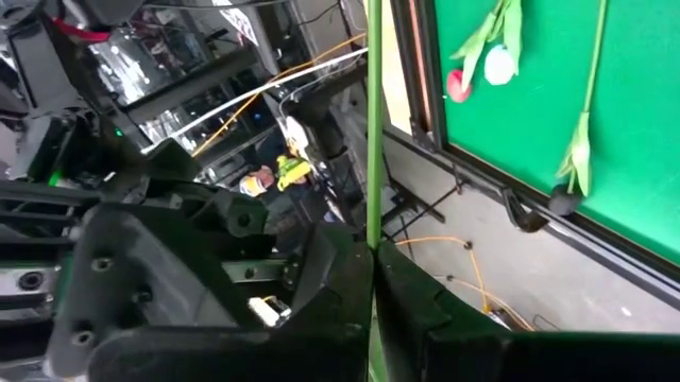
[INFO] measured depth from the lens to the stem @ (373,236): 3.8 in
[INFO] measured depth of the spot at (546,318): 94.3 in
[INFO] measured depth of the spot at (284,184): 91.8 in
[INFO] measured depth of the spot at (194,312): 3.8 in
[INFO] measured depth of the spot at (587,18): 12.2 in
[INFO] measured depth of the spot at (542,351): 1.4 in
